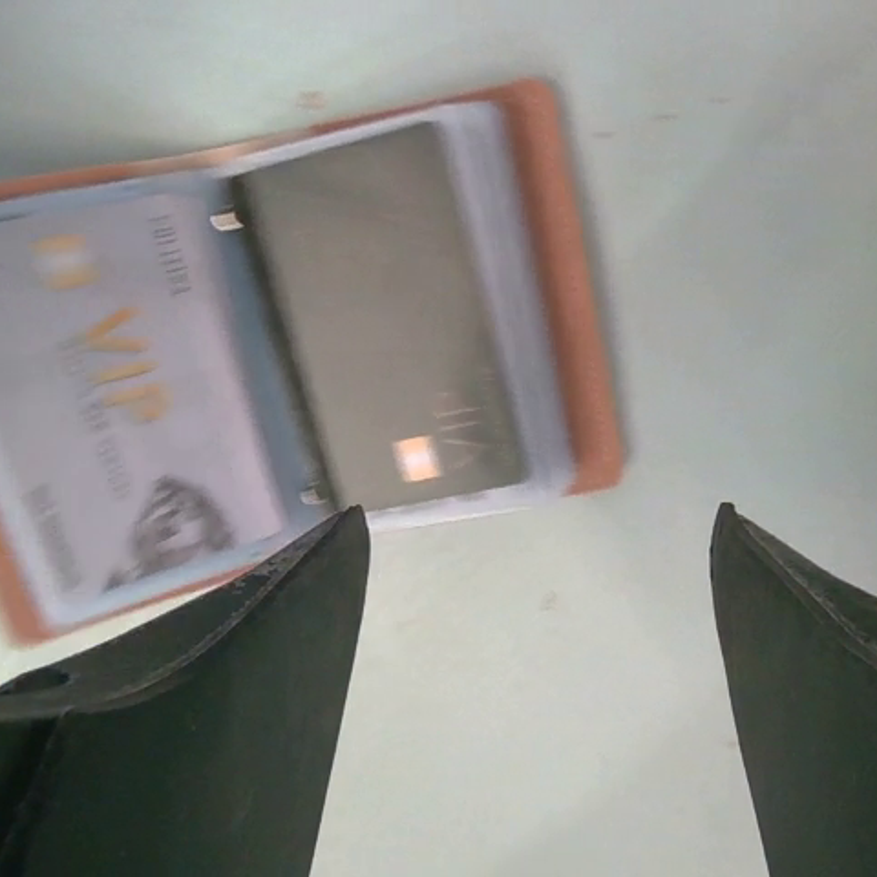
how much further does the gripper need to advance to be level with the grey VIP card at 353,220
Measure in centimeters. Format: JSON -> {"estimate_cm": 6.8}
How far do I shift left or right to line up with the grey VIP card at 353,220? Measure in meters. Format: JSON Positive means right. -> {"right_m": -0.041}
